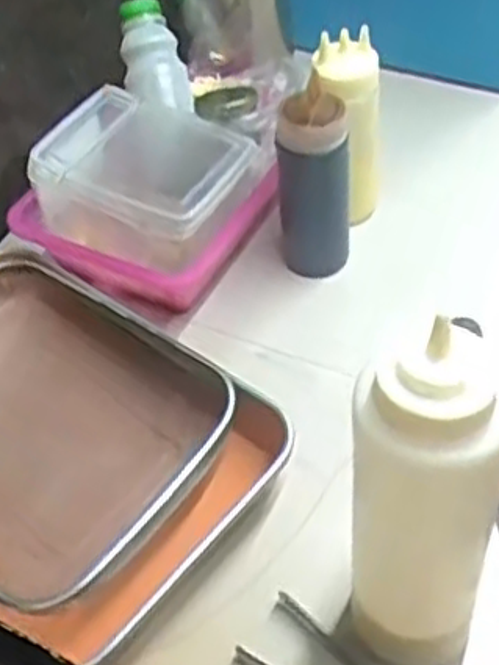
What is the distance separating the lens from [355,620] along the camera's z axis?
0.60m

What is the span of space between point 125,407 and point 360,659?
261 millimetres

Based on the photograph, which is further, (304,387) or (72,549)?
(304,387)

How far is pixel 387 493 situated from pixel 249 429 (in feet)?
0.63

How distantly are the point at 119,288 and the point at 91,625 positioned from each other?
28.1 centimetres

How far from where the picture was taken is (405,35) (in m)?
1.02

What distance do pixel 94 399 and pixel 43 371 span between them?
0.06m

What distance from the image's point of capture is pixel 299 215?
2.520 feet

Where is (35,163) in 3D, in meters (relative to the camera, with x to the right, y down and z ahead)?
(-0.178, -0.140, 0.752)

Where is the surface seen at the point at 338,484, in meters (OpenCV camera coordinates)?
(0.060, 0.101, 0.627)

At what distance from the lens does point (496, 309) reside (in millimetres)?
1945

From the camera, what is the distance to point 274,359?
757 millimetres

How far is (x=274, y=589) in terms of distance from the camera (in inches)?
24.49

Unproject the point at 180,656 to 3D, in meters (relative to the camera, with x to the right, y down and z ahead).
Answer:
(-0.044, 0.207, 0.604)

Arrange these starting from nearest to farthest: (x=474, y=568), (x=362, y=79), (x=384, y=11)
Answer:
1. (x=474, y=568)
2. (x=362, y=79)
3. (x=384, y=11)

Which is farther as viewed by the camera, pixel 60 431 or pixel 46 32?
pixel 46 32

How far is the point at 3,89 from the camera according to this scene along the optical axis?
0.83 m

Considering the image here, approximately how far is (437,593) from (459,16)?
2.197 ft

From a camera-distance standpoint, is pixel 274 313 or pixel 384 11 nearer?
pixel 274 313

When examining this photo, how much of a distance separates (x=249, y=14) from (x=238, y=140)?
0.19 meters

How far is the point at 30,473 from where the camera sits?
2.313ft

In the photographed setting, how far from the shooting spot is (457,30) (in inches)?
39.78

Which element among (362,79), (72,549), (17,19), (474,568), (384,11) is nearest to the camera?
(474,568)
